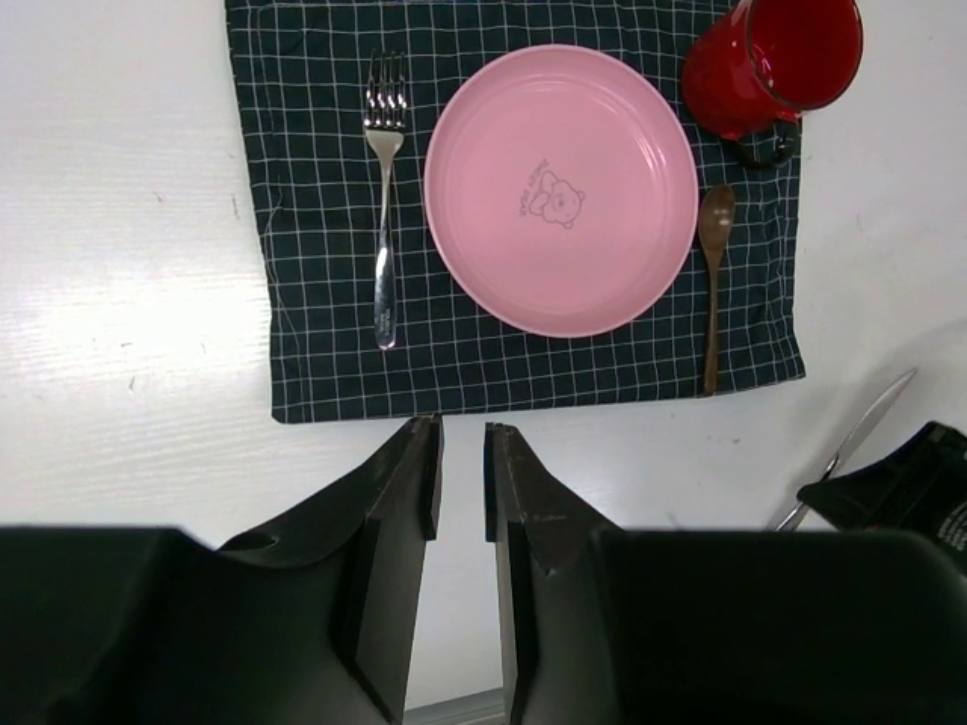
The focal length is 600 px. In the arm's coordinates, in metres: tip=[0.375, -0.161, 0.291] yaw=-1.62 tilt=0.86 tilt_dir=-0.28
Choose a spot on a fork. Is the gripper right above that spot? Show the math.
Fork: at (384, 106)
Spot straight below the gripper: (378, 371)
Error right in the image ≈ 0.004 m
Error up in the image ≈ 0.179 m
Image right, in the arm's axes = (cos(yaw), sin(yaw)) = (cos(-1.62), sin(-1.62)) = (-0.049, -0.999)
Image up, in the arm's axes = (-sin(yaw), cos(yaw)) = (0.999, -0.049)
Move = error right × image right + error up × image up = 0.004 × (-0.049, -0.999) + 0.179 × (0.999, -0.049) = (0.179, -0.013) m
Target = tip + move = (0.375, -0.161) + (0.179, -0.013) = (0.554, -0.174) m
Distance to move = √(0.179² + (-0.013)²) = 0.179 m
Lined up (within 0.02 m)? 0.179 ≥ 0.02, so no
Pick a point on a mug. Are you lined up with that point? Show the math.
Mug: at (777, 59)
Spot straight below the gripper: (378, 371)
Error right in the image ≈ 0.293 m
Error up in the image ≈ 0.233 m
Image right, in the arm's axes = (cos(yaw), sin(yaw)) = (cos(-1.62), sin(-1.62)) = (-0.049, -0.999)
Image up, in the arm's axes = (-sin(yaw), cos(yaw)) = (0.999, -0.049)
Move = error right × image right + error up × image up = 0.293 × (-0.049, -0.999) + 0.233 × (0.999, -0.049) = (0.218, -0.304) m
Target = tip + move = (0.375, -0.161) + (0.218, -0.304) = (0.593, -0.465) m
Distance to move = √(0.218² + (-0.304)²) = 0.374 m
Lined up (within 0.02 m)? 0.374 ≥ 0.02, so no
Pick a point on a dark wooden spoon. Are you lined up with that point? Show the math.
Dark wooden spoon: at (716, 212)
Spot straight below the gripper: (378, 371)
Error right in the image ≈ 0.250 m
Error up in the image ≈ 0.119 m
Image right, in the arm's axes = (cos(yaw), sin(yaw)) = (cos(-1.62), sin(-1.62)) = (-0.049, -0.999)
Image up, in the arm's axes = (-sin(yaw), cos(yaw)) = (0.999, -0.049)
Move = error right × image right + error up × image up = 0.250 × (-0.049, -0.999) + 0.119 × (0.999, -0.049) = (0.107, -0.256) m
Target = tip + move = (0.375, -0.161) + (0.107, -0.256) = (0.482, -0.417) m
Distance to move = √(0.107² + (-0.256)²) = 0.277 m
Lined up (within 0.02 m)? 0.277 ≥ 0.02, so no
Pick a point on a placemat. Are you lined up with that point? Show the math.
Placemat: at (299, 53)
Spot straight below the gripper: (378, 371)
Error right in the image ≈ -0.050 m
Error up in the image ≈ 0.208 m
Image right, in the arm's axes = (cos(yaw), sin(yaw)) = (cos(-1.62), sin(-1.62)) = (-0.049, -0.999)
Image up, in the arm's axes = (-sin(yaw), cos(yaw)) = (0.999, -0.049)
Move = error right × image right + error up × image up = -0.050 × (-0.049, -0.999) + 0.208 × (0.999, -0.049) = (0.210, 0.040) m
Target = tip + move = (0.375, -0.161) + (0.210, 0.040) = (0.585, -0.121) m
Distance to move = √(0.210² + 0.040²) = 0.214 m
Lined up (within 0.02 m)? 0.214 ≥ 0.02, so no
